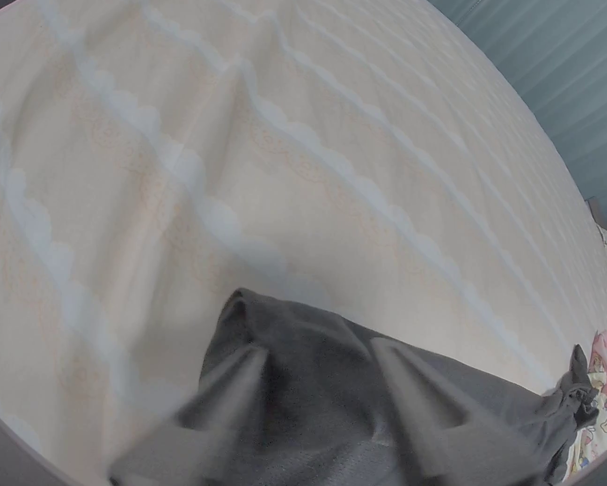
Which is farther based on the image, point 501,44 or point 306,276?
point 501,44

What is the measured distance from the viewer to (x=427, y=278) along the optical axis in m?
0.15

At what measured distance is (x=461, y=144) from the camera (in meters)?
0.23

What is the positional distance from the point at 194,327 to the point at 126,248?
4.4 cm

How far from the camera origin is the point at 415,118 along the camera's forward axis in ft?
0.66

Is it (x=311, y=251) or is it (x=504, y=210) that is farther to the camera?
(x=504, y=210)

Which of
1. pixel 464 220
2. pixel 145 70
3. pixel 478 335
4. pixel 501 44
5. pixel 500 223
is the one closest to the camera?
pixel 145 70

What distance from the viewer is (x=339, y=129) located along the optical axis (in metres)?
0.16

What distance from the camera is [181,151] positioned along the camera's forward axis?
0.368ft

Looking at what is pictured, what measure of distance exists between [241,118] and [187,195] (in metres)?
0.06

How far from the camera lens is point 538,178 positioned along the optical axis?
34.3 centimetres

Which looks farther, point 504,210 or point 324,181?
point 504,210

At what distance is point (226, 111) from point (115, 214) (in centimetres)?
8.2

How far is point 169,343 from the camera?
0.09 m

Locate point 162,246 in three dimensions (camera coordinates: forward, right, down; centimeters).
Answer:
(9.7, -6.1, 0.3)

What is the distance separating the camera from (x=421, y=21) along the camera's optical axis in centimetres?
37.6

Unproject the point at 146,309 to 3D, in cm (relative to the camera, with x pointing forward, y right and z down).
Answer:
(8.9, -6.4, 2.8)

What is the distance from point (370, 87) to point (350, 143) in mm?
85

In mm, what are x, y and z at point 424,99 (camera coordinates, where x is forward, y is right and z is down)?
(225, 136, -161)

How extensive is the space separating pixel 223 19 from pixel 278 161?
0.15 m

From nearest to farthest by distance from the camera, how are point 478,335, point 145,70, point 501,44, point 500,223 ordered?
1. point 145,70
2. point 478,335
3. point 500,223
4. point 501,44

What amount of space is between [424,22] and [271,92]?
559 millimetres

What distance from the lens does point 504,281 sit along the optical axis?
0.19 metres
